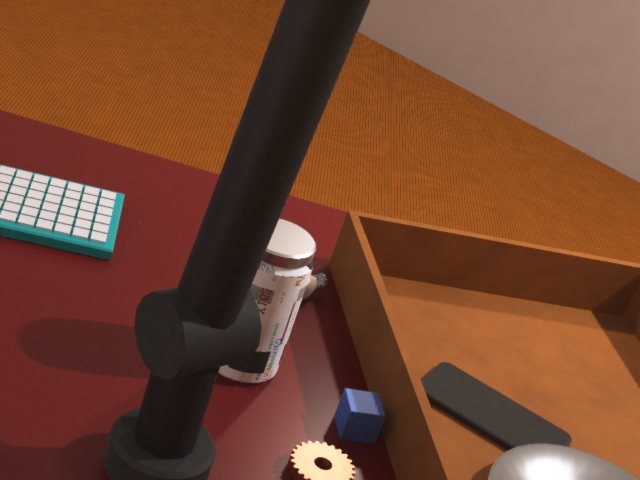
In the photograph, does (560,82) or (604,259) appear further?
(560,82)

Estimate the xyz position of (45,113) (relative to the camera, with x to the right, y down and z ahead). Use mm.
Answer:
(-820, -378, 3454)

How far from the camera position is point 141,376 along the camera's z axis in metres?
1.07

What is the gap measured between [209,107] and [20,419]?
9.659ft

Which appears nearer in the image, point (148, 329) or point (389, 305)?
point (148, 329)

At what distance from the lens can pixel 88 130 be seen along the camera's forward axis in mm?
3442

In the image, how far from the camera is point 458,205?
3.77 meters

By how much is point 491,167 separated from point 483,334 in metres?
2.88

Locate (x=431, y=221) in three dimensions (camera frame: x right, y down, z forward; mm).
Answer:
(348, -58, 3604)

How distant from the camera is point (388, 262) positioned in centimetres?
135.2

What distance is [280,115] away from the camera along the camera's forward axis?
0.77 meters

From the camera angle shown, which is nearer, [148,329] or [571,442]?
[148,329]

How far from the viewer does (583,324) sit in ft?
4.61

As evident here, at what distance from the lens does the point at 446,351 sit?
1256 millimetres

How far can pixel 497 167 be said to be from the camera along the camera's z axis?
415.0cm

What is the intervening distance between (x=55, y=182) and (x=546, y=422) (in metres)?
0.59

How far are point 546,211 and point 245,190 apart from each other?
3.25 metres
